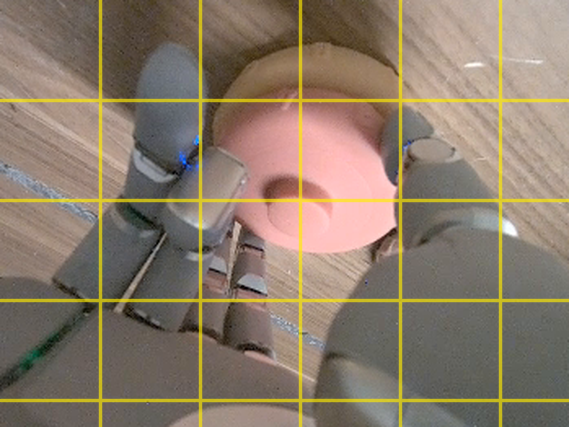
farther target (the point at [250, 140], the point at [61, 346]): The point at [250, 140]
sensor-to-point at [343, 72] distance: 13.3 centimeters
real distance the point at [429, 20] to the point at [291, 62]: 4.7 centimeters
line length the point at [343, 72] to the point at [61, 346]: 11.5 centimeters
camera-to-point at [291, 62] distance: 13.6 centimeters
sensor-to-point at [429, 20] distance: 13.5 centimeters
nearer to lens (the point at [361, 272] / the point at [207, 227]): The point at [207, 227]
